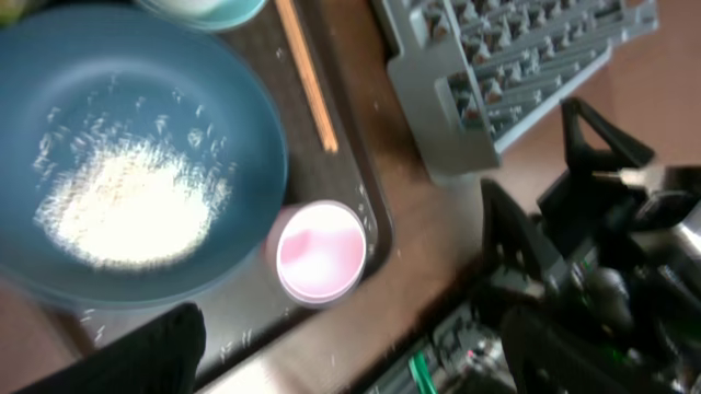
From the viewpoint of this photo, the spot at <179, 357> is 8.8 centimeters away.
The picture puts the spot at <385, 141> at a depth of 40.4 centimeters.
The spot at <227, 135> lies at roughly 30.4 centimeters from the camera.
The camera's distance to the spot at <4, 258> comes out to 21.1 centimeters.
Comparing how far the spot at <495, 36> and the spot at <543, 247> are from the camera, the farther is the spot at <495, 36>.
